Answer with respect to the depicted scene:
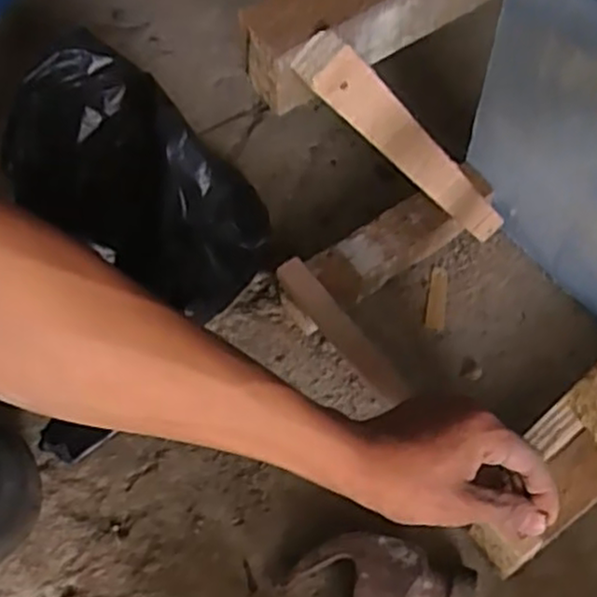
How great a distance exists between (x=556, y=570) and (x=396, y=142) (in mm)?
311

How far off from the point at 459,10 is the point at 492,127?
18.6 cm

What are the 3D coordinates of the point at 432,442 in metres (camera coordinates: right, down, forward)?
(0.075, 0.081, 0.394)

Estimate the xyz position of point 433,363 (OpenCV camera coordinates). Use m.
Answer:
(0.108, 0.052, 0.562)

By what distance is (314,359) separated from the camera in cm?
57.8

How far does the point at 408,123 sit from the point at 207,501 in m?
0.30

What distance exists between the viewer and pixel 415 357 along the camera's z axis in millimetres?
565

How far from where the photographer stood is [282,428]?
36.5cm

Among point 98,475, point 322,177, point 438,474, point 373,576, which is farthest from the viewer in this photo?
point 322,177

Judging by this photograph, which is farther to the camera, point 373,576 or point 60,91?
point 60,91

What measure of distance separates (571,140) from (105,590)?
0.45 m

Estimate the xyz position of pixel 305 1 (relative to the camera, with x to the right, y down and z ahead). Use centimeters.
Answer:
(0.4, -14.1, 34.2)

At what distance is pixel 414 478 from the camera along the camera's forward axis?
0.39 m

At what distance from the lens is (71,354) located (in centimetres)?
31.2

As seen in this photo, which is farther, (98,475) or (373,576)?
(98,475)

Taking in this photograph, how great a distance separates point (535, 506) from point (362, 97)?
10.09 inches

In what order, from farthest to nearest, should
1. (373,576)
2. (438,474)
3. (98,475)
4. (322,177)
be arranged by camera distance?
(322,177) > (98,475) > (373,576) > (438,474)

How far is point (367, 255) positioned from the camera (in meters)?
0.57

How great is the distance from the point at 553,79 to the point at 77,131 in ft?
1.27

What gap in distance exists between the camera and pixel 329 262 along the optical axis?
571 millimetres

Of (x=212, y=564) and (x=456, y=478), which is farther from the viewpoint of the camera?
(x=212, y=564)

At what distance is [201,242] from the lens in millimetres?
559

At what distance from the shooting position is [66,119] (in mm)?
606
